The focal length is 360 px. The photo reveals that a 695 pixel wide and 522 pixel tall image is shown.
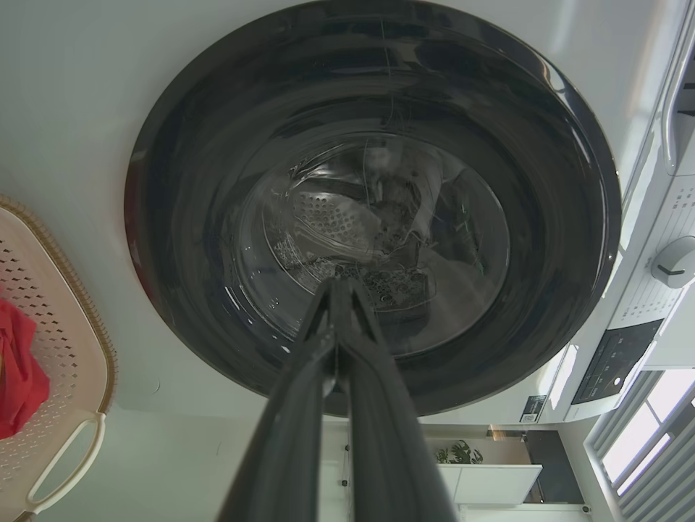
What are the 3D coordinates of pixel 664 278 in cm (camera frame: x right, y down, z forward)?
(33.9, 1.9, 37.8)

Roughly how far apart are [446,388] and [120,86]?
0.487 m

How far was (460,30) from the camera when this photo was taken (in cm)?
25.4

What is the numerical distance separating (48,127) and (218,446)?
40.49 inches

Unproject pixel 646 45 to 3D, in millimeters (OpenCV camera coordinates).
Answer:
(222, -161, 265)

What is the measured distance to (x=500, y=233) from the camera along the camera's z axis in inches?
13.91

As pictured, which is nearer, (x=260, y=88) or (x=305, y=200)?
(x=260, y=88)

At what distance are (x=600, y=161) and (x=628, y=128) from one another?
57 millimetres

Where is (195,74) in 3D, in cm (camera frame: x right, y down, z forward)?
(-12.1, -14.8, 27.9)

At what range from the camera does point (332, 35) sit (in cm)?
26.4

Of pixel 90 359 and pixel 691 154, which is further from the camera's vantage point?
pixel 90 359

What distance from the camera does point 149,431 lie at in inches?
29.06

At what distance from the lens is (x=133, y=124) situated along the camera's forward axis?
319mm

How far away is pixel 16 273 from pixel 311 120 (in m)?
0.365

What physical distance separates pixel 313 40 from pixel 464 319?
0.326 metres

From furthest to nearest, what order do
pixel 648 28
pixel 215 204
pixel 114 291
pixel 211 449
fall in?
pixel 211 449
pixel 114 291
pixel 215 204
pixel 648 28

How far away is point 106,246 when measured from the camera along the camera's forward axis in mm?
393

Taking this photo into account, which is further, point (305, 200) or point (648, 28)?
point (305, 200)

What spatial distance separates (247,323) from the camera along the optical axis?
44.3cm

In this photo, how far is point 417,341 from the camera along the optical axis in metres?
0.463

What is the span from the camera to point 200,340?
435mm

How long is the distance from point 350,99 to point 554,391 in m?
0.477

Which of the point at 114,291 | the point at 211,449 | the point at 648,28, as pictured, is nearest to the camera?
the point at 648,28
